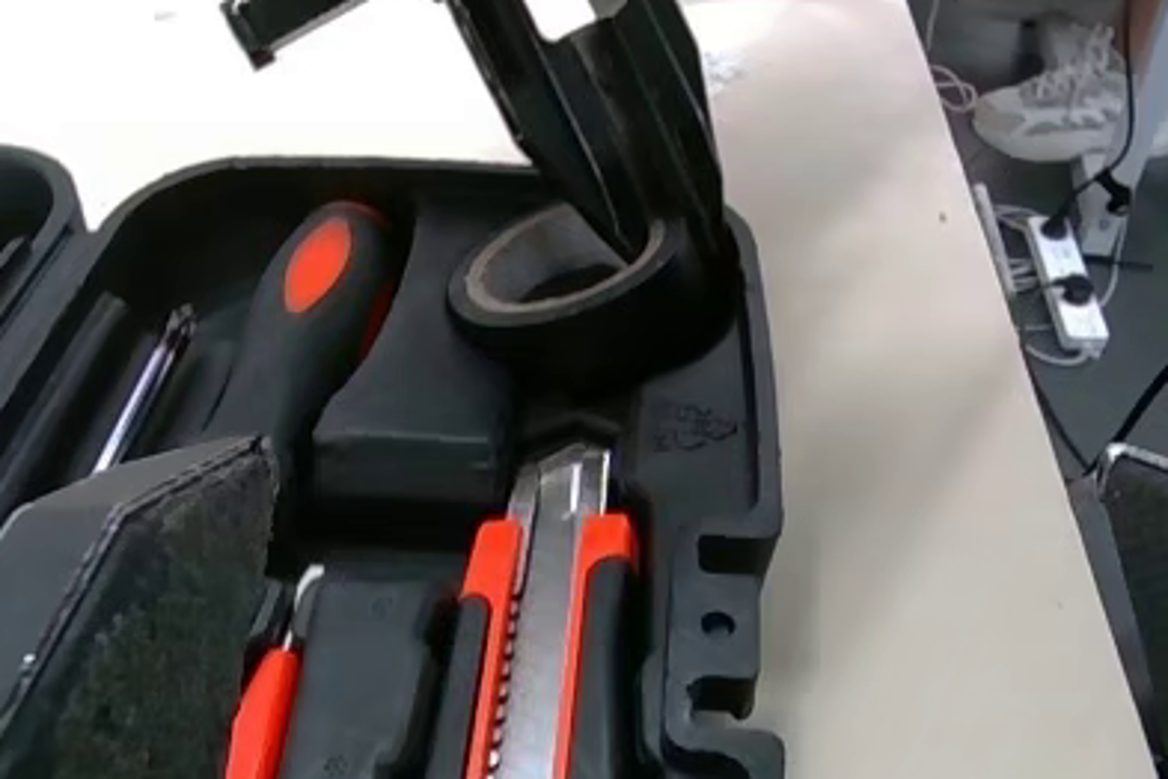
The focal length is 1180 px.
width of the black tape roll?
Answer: 1.7 inches
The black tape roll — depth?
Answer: 8.6 inches
